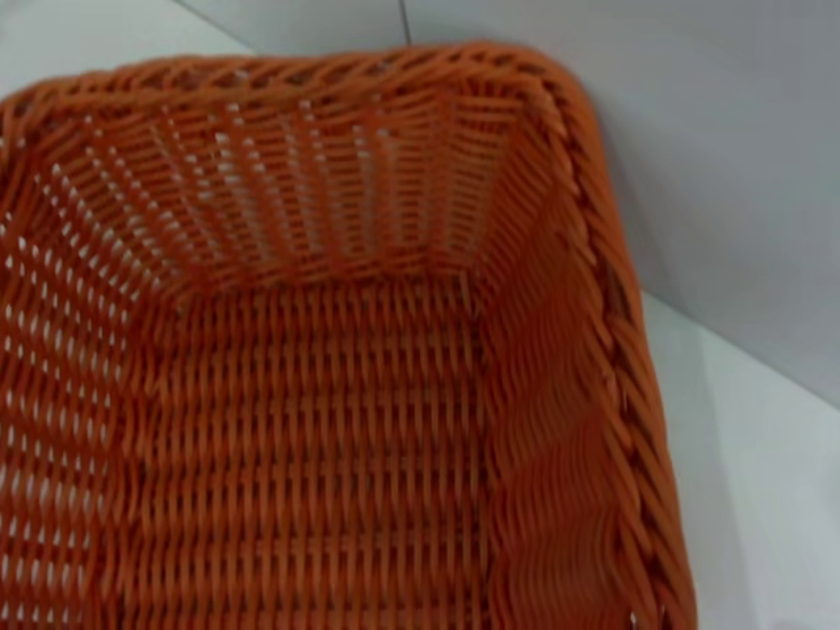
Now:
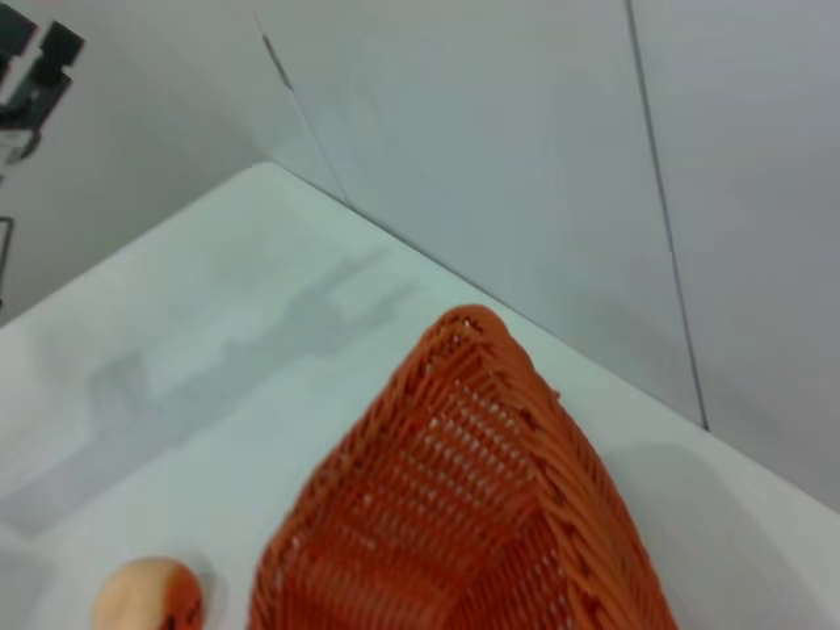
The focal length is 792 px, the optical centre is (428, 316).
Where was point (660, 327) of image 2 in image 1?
[376, 18]
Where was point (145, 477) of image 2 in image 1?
out of view
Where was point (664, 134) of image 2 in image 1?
out of view
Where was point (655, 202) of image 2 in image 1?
out of view
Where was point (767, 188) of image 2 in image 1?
out of view
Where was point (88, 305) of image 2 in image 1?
out of view
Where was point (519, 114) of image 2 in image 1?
out of view
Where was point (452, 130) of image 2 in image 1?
out of view
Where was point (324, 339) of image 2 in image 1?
out of view
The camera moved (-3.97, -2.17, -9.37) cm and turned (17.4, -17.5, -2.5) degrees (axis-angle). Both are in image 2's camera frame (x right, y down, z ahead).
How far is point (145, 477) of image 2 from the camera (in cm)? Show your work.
In image 1: out of view, so can't triangulate
Depth ≈ 58.0 cm
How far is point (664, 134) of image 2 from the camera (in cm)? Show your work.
In image 1: out of view, so can't triangulate
Depth ≈ 31.5 cm
